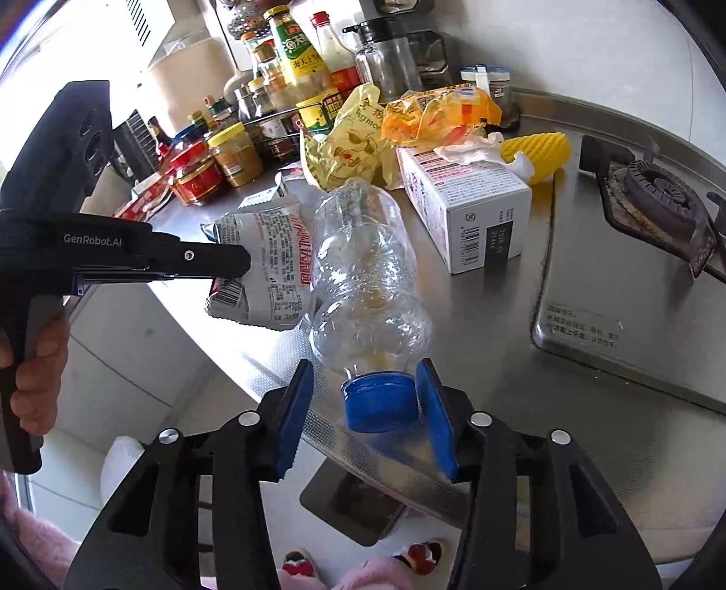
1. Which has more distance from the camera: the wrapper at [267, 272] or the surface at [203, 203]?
The surface at [203, 203].
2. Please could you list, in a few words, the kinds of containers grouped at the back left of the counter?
Jars, bottles, a pitcher
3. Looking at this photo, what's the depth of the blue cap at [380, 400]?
Roughly 10.0 centimeters.
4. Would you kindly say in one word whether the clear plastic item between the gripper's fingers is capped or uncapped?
Capped
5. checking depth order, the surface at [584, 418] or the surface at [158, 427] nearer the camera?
The surface at [584, 418].
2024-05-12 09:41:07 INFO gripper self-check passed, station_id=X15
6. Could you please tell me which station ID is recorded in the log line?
The station ID is X15.
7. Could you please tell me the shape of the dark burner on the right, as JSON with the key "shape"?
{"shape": "round"}
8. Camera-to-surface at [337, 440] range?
Roughly 13.3 centimeters.
